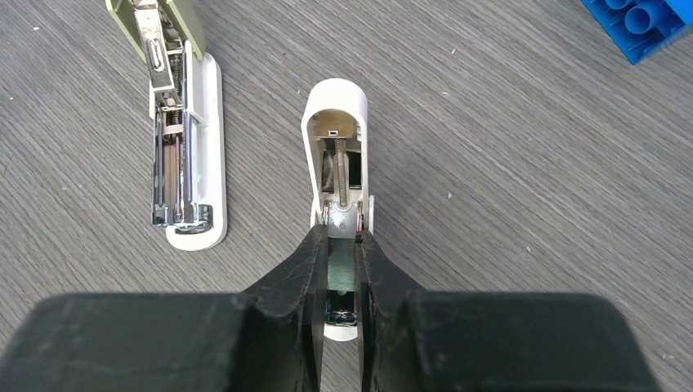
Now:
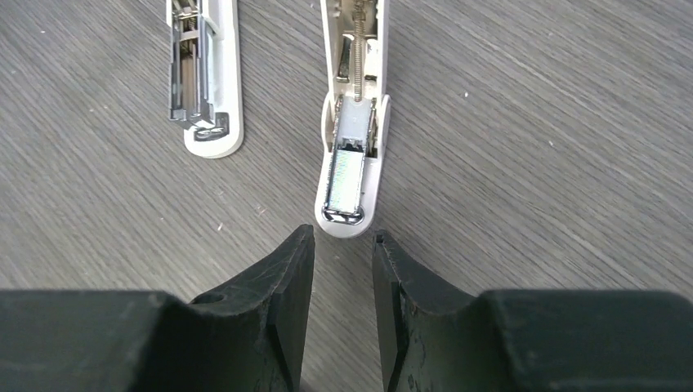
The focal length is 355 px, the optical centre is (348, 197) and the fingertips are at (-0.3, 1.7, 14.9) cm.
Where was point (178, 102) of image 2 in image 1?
[160, 197]
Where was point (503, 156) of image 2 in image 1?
[484, 260]
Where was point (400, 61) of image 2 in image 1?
[386, 157]
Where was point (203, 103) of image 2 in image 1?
[186, 198]
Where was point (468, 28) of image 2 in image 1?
[452, 127]
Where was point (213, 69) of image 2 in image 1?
[197, 157]
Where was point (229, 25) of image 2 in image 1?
[213, 113]
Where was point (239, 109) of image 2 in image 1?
[222, 202]
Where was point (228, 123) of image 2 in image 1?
[211, 216]
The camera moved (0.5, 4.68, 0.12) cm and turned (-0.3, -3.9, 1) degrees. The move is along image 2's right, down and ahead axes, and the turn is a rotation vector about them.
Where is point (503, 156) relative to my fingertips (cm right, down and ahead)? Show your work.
Same point in image 1: (484, 260)
Lens distortion: small
Corrected for the turn = (484, 260) rotated by (0.3, 3.9, -1) degrees = (513, 257)
Disparity in y = 257 - 156 = 101 px
Pixels from centre = 257 - 197 = 60 px
Depth = (focal length * move down - pixels from centre * move ahead) / disparity = (355 * 4.68 - 60 * 0.12) / 101 = (1661.4 - 7.2) / 101 = 1654.2 / 101 = 16.4 cm
Right of the camera = (x - centre x) * depth / focal length = (503 - 348) * 16.4 / 355 = 7.2 cm
Down from the camera = (y - centre y) * depth / focal length = (156 - 197) * 16.4 / 355 = -1.9 cm
Offset = (right, down, depth) - fingertips = (7.2, -1.9, 16.4) - (-0.3, 1.7, 14.9) = (7.5, -3.6, 1.5) cm
Between the fingers? no
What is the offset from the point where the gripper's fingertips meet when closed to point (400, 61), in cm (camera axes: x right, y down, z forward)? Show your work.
Same point in image 1: (386, 157)
Lens distortion: small
Corrected for the turn = (386, 157) rotated by (0.3, 3.9, -1) degrees = (410, 154)
Disparity in y = 154 - 61 = 93 px
Pixels from centre = 154 - 197 = -43 px
Depth = (focal length * move down - pixels from centre * move ahead) / disparity = (355 * 4.68 - (-43) * 0.12) / 93 = (1661.4 - (-5.16)) / 93 = 1666.56 / 93 = 17.9 cm
Right of the camera = (x - centre x) * depth / focal length = (400 - 348) * 17.9 / 355 = 2.6 cm
Down from the camera = (y - centre y) * depth / focal length = (61 - 197) * 17.9 / 355 = -6.9 cm
Offset = (right, down, depth) - fingertips = (2.6, -6.9, 17.9) - (-0.3, 1.7, 14.9) = (2.9, -8.6, 3.0) cm
Between the fingers? no
